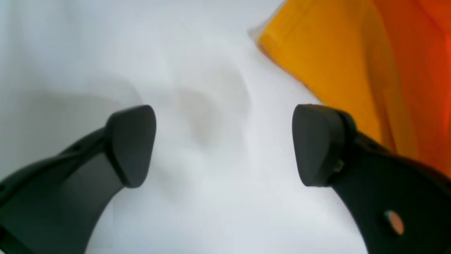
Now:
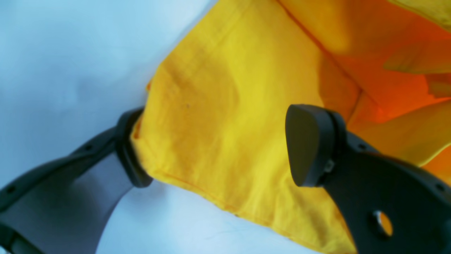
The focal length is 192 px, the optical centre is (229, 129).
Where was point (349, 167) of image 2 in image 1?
on the gripper
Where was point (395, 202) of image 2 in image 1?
on the gripper
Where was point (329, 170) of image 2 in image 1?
on the gripper
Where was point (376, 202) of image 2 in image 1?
on the gripper
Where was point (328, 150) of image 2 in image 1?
on the gripper
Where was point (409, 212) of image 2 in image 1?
on the gripper
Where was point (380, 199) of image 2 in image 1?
on the gripper
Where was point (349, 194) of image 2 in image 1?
on the gripper
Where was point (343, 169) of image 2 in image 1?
on the gripper
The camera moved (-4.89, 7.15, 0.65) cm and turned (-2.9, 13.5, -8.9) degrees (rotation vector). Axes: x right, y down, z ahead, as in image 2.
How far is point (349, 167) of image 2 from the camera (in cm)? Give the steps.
Same point in image 1: it moves with the camera, so can't triangulate
Estimated depth ≈ 7.1 cm
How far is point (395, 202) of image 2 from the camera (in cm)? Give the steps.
Same point in image 1: it moves with the camera, so can't triangulate
Estimated depth ≈ 5.5 cm
